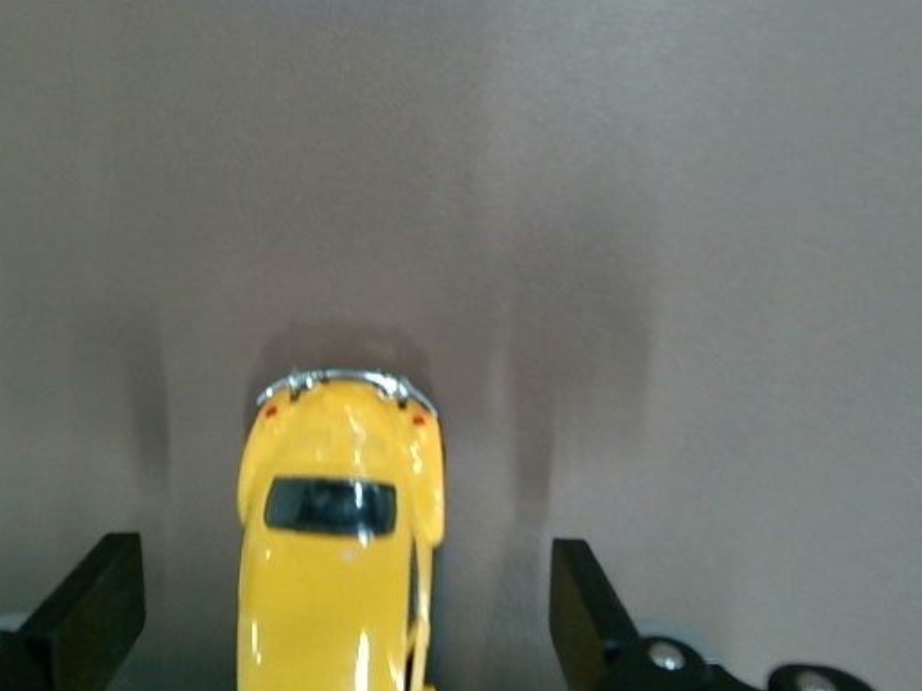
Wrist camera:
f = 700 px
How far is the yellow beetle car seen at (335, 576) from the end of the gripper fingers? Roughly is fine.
about 30 millimeters

